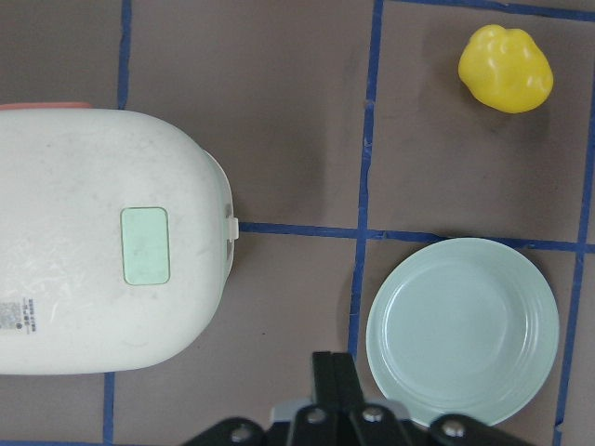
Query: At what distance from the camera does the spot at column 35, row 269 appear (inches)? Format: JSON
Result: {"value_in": 9.5}
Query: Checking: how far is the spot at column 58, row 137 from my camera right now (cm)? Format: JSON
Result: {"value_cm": 24.1}
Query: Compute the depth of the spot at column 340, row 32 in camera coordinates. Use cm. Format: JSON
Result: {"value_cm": 42.6}
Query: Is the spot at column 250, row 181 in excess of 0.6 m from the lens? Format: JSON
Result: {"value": false}
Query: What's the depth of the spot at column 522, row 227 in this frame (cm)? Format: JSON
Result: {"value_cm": 45.3}
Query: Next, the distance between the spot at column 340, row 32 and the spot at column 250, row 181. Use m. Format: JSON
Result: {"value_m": 0.173}
